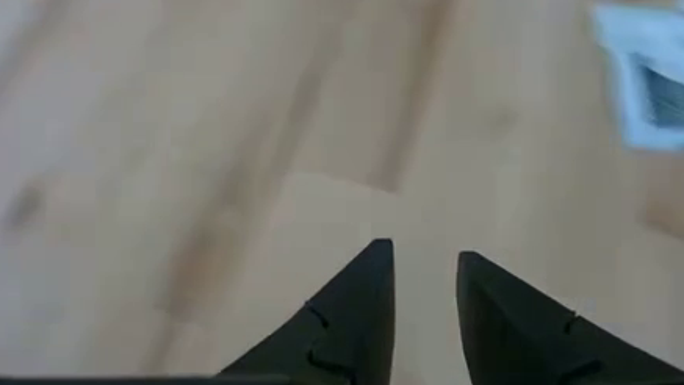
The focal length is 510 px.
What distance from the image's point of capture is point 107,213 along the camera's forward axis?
0.19 meters

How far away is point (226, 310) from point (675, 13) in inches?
8.93

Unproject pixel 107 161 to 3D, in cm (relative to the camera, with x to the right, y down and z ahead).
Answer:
(-8.8, -1.2, 19.6)

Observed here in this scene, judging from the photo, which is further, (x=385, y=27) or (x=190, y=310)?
(x=385, y=27)

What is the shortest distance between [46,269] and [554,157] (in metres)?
0.19

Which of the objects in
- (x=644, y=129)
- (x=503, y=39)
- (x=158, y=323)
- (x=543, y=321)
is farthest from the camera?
(x=503, y=39)

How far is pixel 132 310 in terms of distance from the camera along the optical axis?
17.2 cm

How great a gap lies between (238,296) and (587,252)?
0.12 m

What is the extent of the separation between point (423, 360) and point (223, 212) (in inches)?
3.39

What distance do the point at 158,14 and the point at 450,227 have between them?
0.16 meters

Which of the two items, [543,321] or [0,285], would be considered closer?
[543,321]

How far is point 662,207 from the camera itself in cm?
17.8

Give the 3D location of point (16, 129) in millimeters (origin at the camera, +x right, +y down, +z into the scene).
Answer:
(-126, -25, 203)

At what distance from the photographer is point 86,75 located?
0.699 feet

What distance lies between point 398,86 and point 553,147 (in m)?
0.07

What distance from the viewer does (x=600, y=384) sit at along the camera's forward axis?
0.178ft

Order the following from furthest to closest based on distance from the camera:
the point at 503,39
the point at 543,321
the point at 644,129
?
the point at 503,39, the point at 644,129, the point at 543,321

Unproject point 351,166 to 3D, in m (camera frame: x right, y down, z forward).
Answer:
(0.004, -0.010, 0.191)

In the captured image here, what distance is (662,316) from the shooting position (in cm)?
16.2

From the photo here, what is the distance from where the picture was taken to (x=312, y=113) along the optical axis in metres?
0.20

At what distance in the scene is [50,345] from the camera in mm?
168

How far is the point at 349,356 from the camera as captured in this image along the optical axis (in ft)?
0.21

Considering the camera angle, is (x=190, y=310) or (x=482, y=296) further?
(x=190, y=310)
